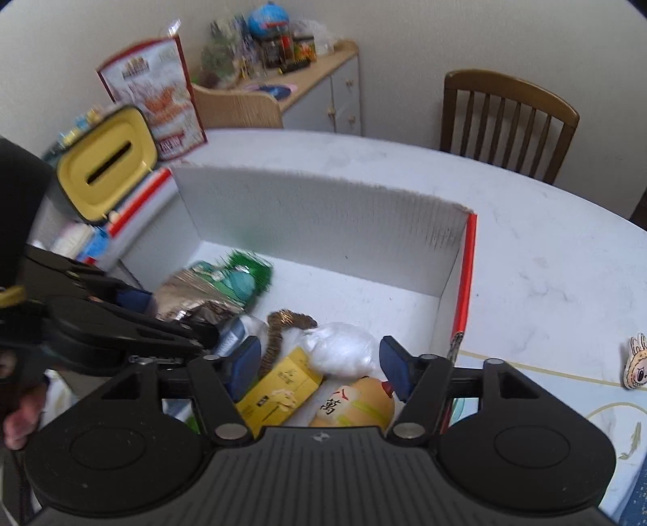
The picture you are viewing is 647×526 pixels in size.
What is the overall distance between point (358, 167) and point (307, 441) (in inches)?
15.39

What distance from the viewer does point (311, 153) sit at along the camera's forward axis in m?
0.43

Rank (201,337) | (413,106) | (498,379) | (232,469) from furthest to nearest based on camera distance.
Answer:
(413,106), (201,337), (498,379), (232,469)

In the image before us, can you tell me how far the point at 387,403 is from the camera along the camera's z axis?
178 mm

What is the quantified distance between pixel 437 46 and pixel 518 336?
92.2 centimetres

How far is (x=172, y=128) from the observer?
0.44 metres

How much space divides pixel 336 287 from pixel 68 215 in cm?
43.4

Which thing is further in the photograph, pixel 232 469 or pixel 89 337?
pixel 89 337

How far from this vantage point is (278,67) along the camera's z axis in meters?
0.70

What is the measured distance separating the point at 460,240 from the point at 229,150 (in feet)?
1.35

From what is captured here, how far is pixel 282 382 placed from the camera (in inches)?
7.40

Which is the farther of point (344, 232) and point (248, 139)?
point (248, 139)

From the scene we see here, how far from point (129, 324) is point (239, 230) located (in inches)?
7.32

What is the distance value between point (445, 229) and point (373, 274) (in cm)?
8.8

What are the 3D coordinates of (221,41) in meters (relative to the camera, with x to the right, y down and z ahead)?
(-0.250, -0.581, 0.581)

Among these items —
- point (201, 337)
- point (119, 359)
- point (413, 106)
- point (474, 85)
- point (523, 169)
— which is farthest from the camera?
point (413, 106)

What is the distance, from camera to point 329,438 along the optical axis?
5.4 centimetres

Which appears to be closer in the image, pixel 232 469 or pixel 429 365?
pixel 232 469

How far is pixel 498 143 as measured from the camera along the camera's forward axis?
81.2cm

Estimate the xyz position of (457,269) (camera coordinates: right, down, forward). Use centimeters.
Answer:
(8.9, 0.0, 18.1)

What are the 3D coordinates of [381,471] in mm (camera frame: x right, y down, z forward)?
(11, 36, 45)

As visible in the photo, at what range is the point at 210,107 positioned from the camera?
0.51m

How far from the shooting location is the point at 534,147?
29.52 inches
